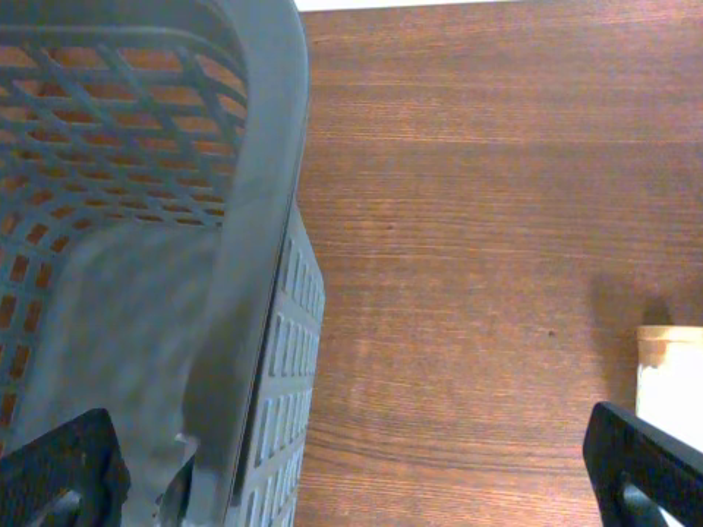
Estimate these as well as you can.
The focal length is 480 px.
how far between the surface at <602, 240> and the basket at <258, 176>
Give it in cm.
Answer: 34 cm
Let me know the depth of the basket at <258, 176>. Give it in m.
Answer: 0.12 m
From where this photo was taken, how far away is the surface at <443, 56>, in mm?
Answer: 446 mm
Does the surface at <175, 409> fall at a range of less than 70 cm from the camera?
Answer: Yes
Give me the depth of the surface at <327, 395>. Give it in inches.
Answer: 15 in
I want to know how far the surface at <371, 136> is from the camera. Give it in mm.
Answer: 437 mm
